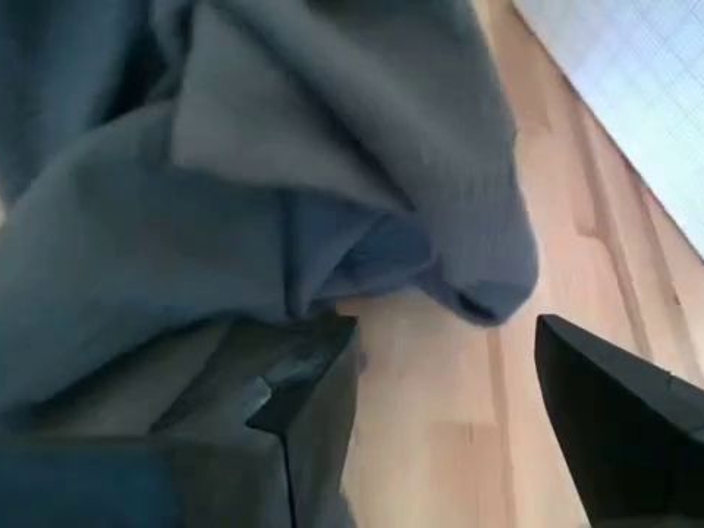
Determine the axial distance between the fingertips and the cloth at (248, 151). Measured along the approach axis, the fingertips are short of the cloth at (248, 151) by 3.6 cm.
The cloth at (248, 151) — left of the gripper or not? yes
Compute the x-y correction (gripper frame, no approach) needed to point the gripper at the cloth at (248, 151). The sideways and vertical offset from the gripper's axis to the cloth at (248, 151) is 5.3 cm to the left and 3.9 cm up.
